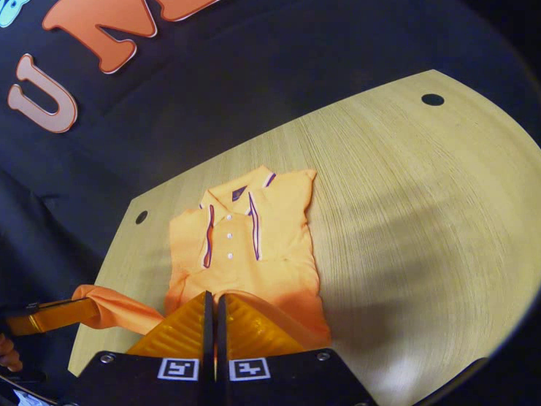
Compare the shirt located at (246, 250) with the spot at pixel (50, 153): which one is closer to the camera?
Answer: the shirt located at (246, 250)
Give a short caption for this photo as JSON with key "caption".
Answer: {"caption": "A gripper camera's view of an orange garment being handled"}
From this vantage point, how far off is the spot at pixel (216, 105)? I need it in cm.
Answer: 50.1 cm
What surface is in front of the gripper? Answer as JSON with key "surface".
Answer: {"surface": "light wood-grain table"}
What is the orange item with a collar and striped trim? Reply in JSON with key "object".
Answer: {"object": "polo shirt"}
